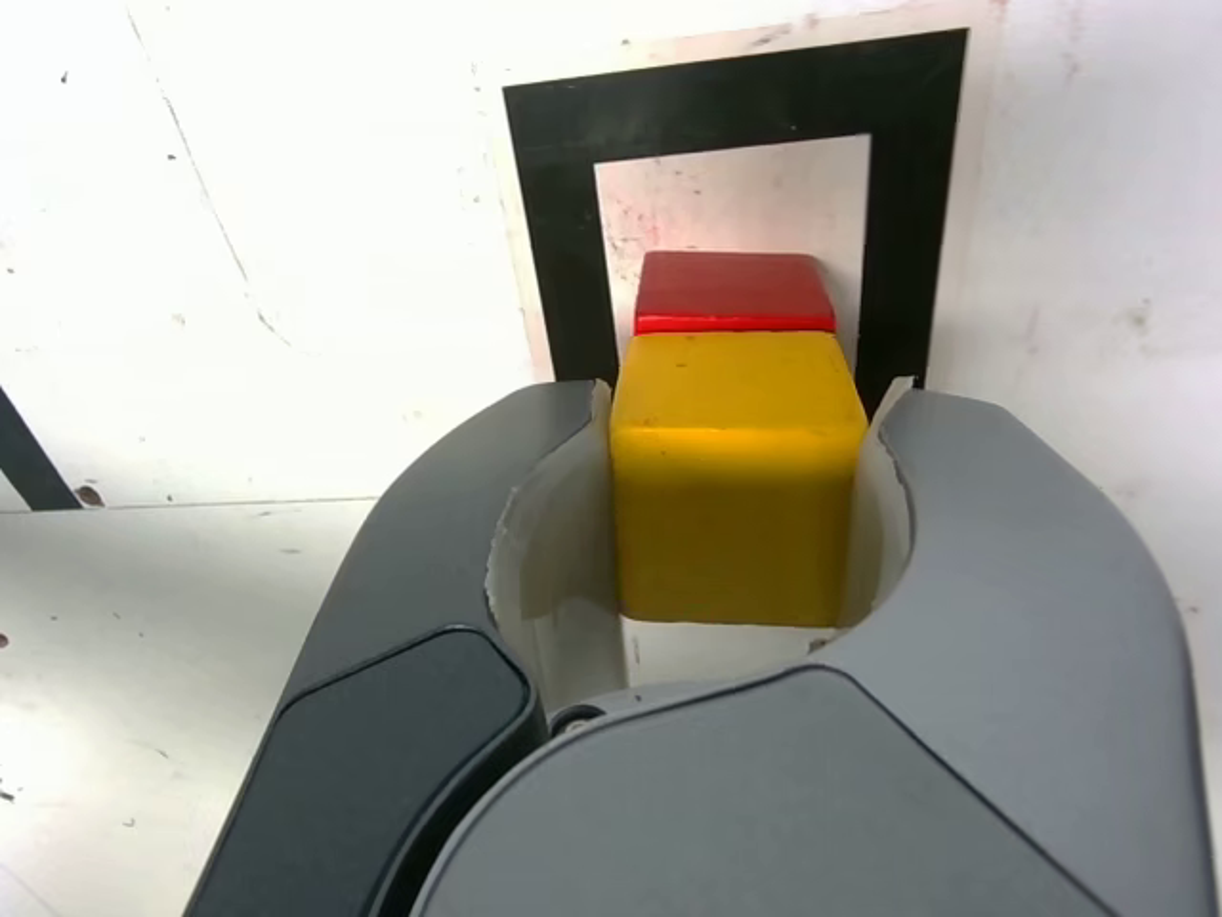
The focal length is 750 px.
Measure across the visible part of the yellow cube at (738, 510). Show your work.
Actual size ≈ 5.3 cm
Endpoints: (738, 333), (738, 621)
Apparent size = 621 - 333 = 288 px
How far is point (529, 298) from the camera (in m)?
0.191
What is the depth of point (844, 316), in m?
0.185
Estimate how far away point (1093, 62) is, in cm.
15.0
